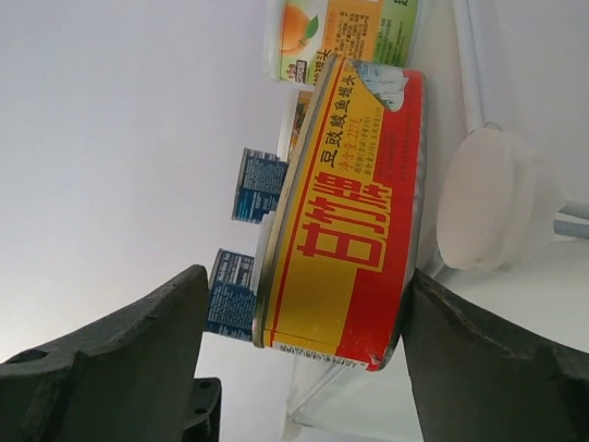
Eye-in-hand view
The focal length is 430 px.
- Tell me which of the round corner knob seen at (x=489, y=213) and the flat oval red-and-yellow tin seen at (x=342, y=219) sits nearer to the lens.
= round corner knob
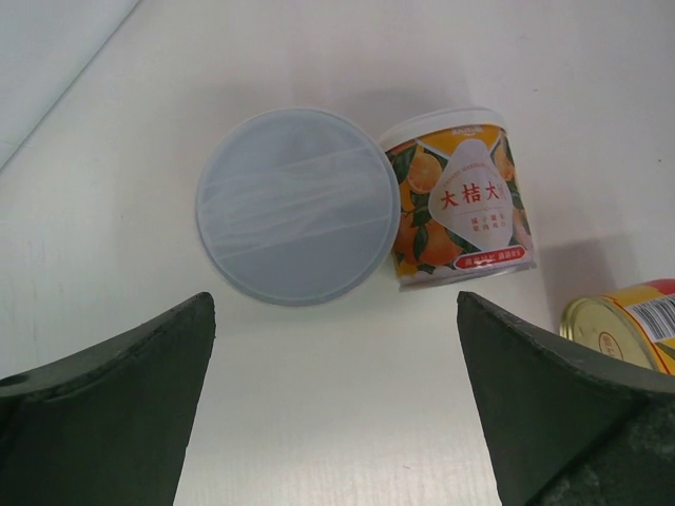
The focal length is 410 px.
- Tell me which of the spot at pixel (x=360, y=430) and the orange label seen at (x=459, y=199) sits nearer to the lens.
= orange label seen at (x=459, y=199)
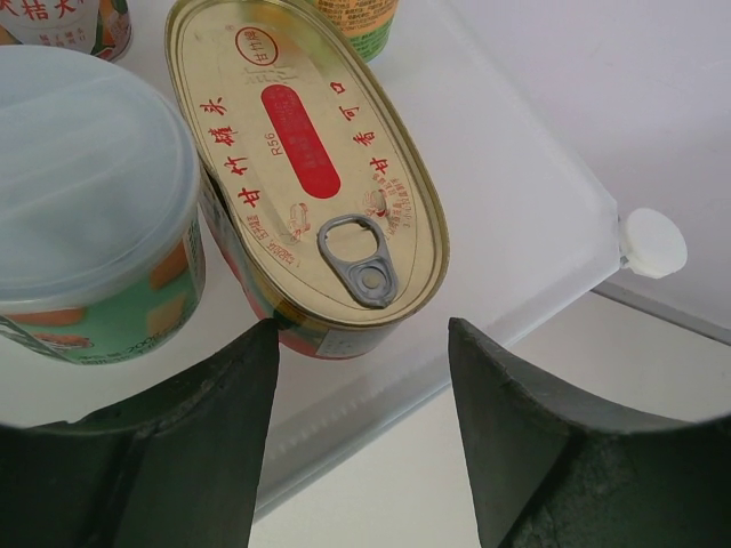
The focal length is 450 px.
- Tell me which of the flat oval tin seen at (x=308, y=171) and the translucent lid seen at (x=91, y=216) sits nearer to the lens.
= translucent lid
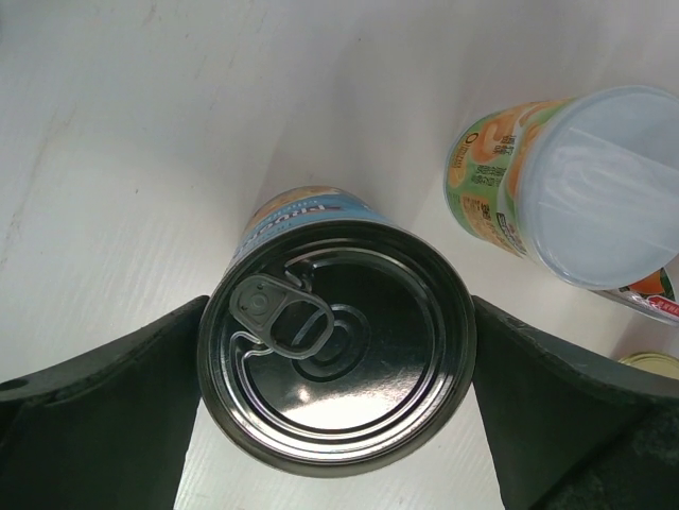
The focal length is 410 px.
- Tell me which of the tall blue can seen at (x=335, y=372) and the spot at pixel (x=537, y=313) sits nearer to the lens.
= tall blue can seen at (x=335, y=372)
